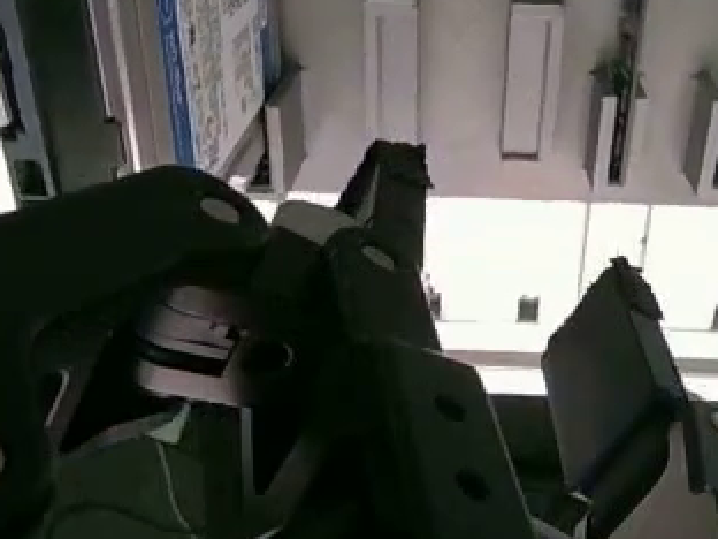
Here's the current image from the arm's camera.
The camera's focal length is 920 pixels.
How much deeper does point (631,93) sit in the image than point (42,441)? Roughly is fine.

9 in

Does the camera see point (277,328) from a shorter distance than point (509,521)? True or false?

false

Tell me which of point (185,8) and point (219,319) is more distant from the lens.

point (185,8)

From point (205,270), how far is point (509,521)? Roughly is fine.

2 in

How far is point (205,270) from where the picture was taken? Roughly is fine.

4 in

Estimate how far point (631,93) lies from point (277,328) in the physical scene. Roughly is fine.

8 in

